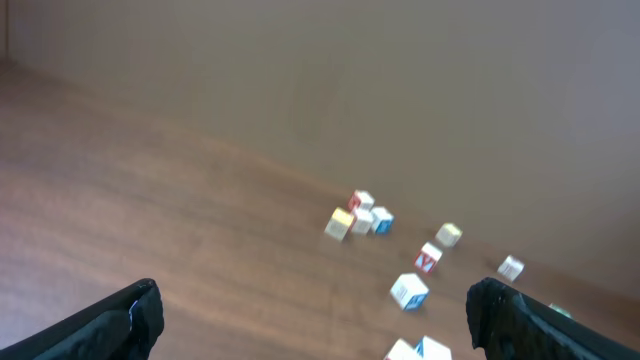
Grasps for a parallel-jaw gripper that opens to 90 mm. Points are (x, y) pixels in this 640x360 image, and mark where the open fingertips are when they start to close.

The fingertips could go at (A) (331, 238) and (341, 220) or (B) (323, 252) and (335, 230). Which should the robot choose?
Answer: A

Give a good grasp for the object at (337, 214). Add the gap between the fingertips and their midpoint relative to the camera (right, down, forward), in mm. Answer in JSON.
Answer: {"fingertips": [[322, 220], [351, 236]], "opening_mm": 51, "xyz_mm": [25, 73, 498]}

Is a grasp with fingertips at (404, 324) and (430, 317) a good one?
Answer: No

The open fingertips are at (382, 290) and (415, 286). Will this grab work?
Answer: Yes

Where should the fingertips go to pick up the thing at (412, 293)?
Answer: [[397, 303], [425, 306]]

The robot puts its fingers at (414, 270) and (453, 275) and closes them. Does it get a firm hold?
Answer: No

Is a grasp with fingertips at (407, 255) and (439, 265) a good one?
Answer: Yes

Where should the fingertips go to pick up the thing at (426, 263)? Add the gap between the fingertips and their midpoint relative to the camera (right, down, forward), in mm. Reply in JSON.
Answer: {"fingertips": [[410, 252], [438, 271]], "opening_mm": 50, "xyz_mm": [165, 129, 517]}

